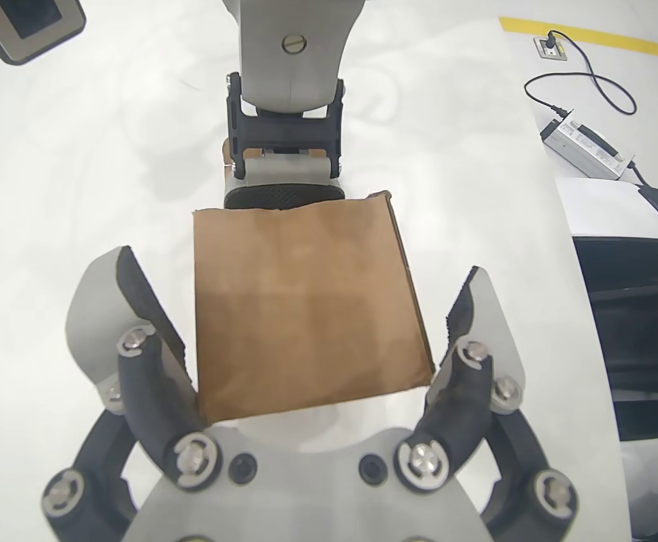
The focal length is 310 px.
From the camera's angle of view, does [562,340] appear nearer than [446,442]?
No

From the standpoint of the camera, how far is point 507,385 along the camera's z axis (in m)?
0.085

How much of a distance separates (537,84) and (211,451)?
1509mm

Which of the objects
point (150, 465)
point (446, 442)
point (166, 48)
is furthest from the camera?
point (166, 48)

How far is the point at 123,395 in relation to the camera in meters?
0.069

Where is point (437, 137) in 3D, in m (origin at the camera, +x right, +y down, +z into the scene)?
(0.091, -0.111, 0.251)

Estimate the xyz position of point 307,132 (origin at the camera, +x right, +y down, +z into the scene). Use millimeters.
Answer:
(-10, -61, 131)

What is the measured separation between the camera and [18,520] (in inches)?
5.56

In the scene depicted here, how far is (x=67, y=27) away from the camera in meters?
0.094

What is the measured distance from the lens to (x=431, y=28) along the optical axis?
29.4 centimetres

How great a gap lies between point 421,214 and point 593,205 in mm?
525

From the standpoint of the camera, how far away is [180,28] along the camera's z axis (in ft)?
0.852

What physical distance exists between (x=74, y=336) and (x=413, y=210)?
0.209 meters

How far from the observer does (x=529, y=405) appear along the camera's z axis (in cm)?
19.2

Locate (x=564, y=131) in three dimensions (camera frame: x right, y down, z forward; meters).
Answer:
(0.759, -0.447, 0.955)

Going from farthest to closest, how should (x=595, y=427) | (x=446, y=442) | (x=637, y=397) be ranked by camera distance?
1. (x=637, y=397)
2. (x=595, y=427)
3. (x=446, y=442)

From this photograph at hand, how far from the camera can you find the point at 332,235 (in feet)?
0.389

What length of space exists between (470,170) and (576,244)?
411 millimetres

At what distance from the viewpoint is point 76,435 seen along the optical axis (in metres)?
0.159

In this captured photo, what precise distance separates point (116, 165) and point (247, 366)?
20.4 cm

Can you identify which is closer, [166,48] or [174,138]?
[174,138]

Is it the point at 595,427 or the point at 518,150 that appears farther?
the point at 518,150

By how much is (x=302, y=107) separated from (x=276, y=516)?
13.4cm
